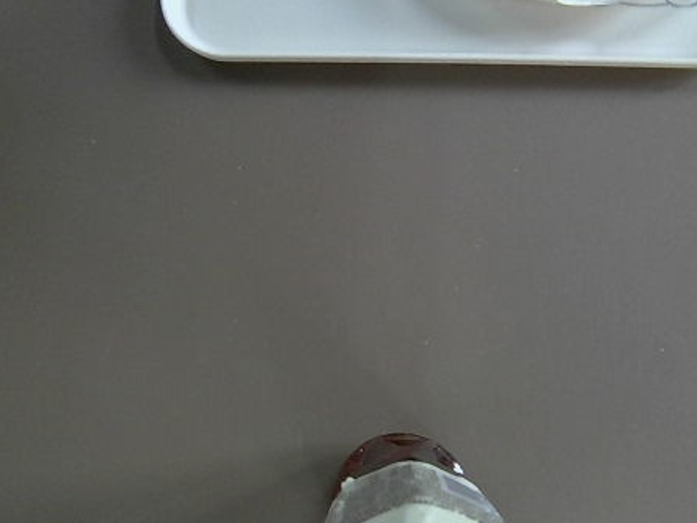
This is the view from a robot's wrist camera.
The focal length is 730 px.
the spot at column 236, row 0 depth value (meters): 0.392
Distance (the spot at column 644, row 515, the spot at column 344, row 173) (meters): 0.225
viewer distance to the spot at column 547, row 427 (meters): 0.355
the spot at column 440, row 332 range from camera (meters): 0.365
camera depth of the spot at column 644, row 515 (meters): 0.347
range to the spot at column 634, row 504 (meters): 0.348
viewer distance to the spot at column 438, row 73 (meters): 0.384
